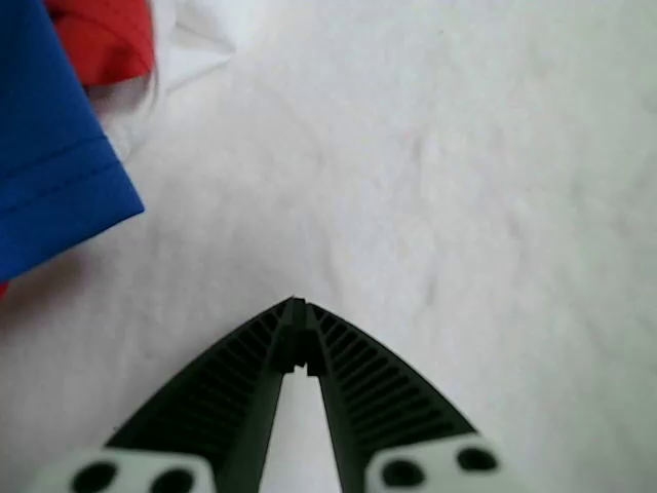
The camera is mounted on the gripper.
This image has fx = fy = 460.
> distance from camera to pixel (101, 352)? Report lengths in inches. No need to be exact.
approximately 6 inches
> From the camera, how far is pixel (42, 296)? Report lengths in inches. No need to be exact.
approximately 6 inches
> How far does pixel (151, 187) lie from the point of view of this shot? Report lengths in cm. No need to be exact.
approximately 15 centimetres
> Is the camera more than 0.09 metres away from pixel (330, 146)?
yes
